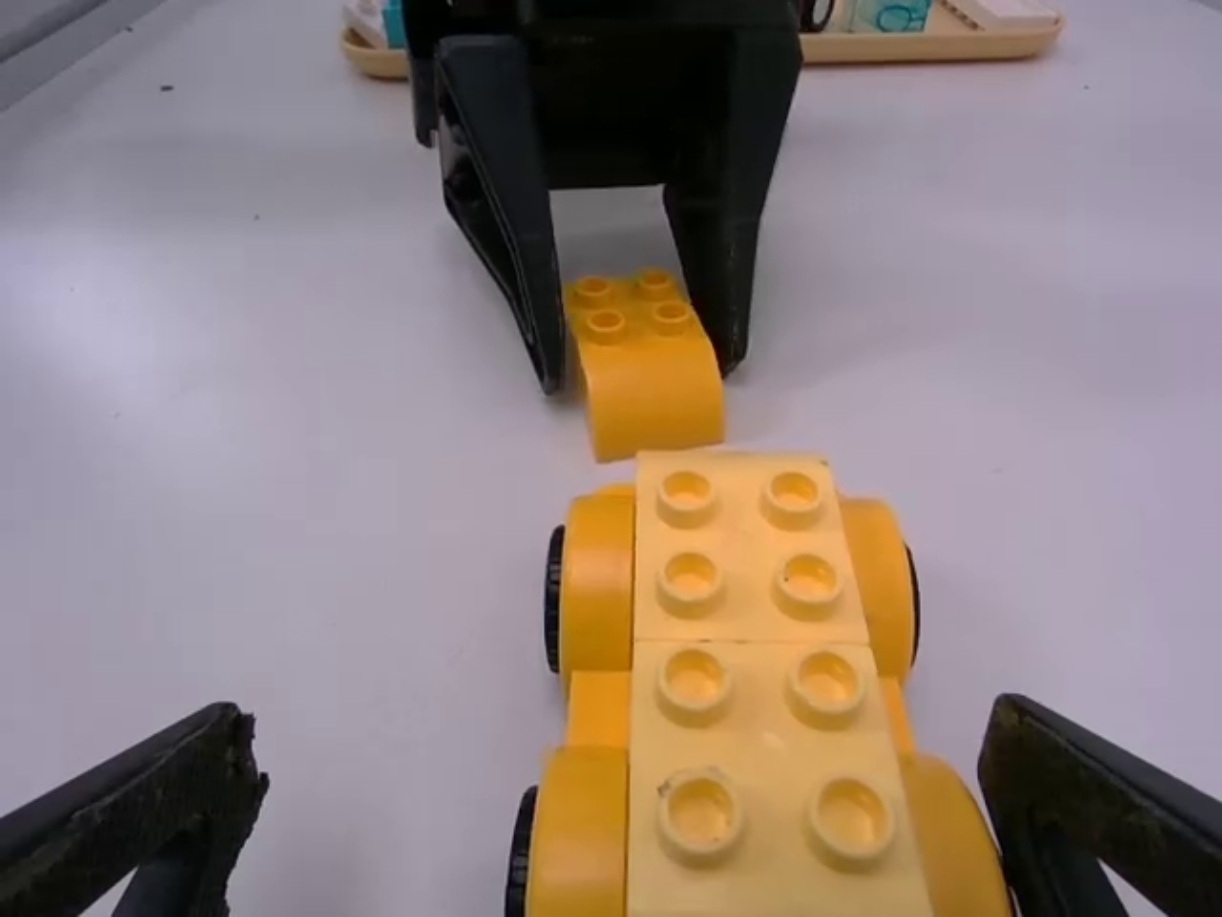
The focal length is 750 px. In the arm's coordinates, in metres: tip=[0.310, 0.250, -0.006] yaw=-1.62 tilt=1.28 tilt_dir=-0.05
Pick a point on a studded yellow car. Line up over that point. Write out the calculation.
Studded yellow car: at (755, 755)
Going straight down, the gripper lands at: (618, 742)
Gap right in the picture ~ 0.016 m
Gap up in the picture ~ -0.004 m
Picture right, in the arm's axes = (cos(yaw), sin(yaw)) = (cos(-1.62), sin(-1.62)) = (-0.049, -0.999)
Picture up, in the arm's axes = (-sin(yaw), cos(yaw)) = (0.999, -0.049)
Move = gap right * picture right + gap up * picture up = 0.016 * (-0.049, -0.999) + (-0.004) * (0.999, -0.049) = (-0.005, -0.016) m
Goal = tip + move = (0.310, 0.250) + (-0.005, -0.016) = (0.305, 0.234) m
Distance to move = sqrt((-0.005)**2 + (-0.016)**2) = 0.017 m
Lined up already (within 0.02 m)? 0.017 < 0.02, so yes
